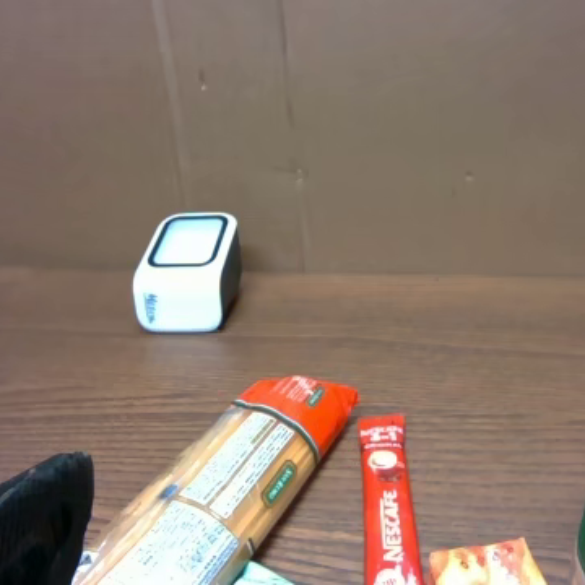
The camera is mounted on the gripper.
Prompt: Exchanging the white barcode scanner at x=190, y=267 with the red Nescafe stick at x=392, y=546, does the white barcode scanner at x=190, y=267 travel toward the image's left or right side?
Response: Right

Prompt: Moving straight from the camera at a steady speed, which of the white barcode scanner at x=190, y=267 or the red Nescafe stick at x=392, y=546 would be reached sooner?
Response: The red Nescafe stick

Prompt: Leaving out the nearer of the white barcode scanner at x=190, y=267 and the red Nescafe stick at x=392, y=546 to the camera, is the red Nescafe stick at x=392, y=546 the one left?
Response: No

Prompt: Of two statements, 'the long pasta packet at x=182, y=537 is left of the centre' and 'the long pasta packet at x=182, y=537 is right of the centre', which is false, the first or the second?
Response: The second

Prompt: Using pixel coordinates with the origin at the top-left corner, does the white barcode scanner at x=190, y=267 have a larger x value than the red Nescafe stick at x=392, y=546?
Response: No

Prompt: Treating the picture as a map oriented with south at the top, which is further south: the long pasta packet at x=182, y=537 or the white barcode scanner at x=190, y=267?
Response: The white barcode scanner

